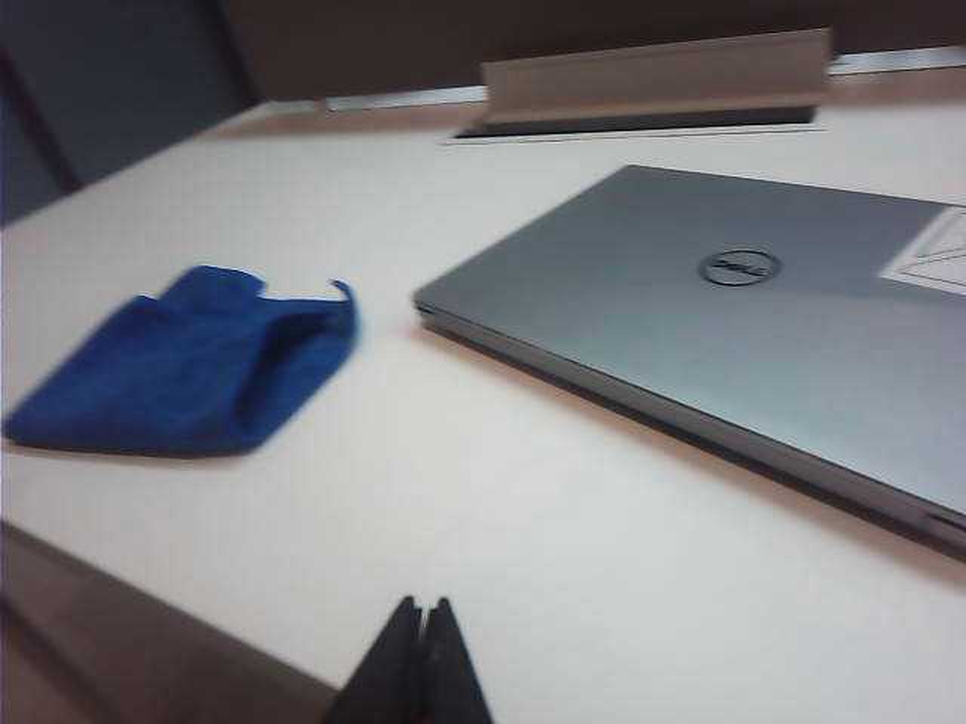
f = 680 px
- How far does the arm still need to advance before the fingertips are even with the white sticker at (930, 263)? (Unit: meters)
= 0.259
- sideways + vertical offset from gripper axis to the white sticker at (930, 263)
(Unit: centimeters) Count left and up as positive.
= (-22.1, -5.6)
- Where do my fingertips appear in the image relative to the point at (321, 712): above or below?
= above
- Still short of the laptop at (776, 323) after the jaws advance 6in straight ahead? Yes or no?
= yes
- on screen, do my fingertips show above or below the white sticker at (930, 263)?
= below
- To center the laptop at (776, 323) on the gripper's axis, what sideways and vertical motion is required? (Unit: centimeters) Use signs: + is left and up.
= (-13.9, -7.4)
